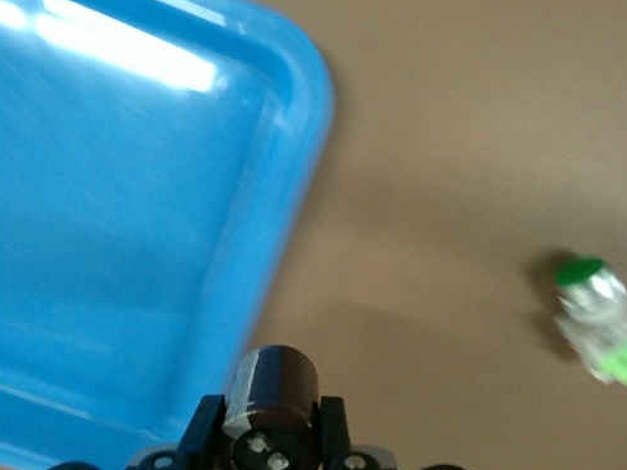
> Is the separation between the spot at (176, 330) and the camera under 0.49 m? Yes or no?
Yes.
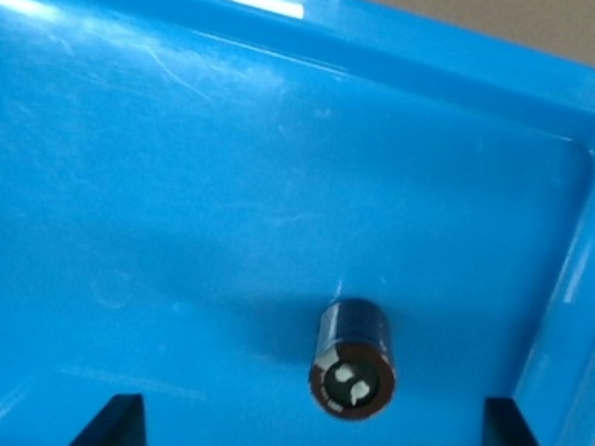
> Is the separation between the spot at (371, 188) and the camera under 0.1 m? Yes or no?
No.
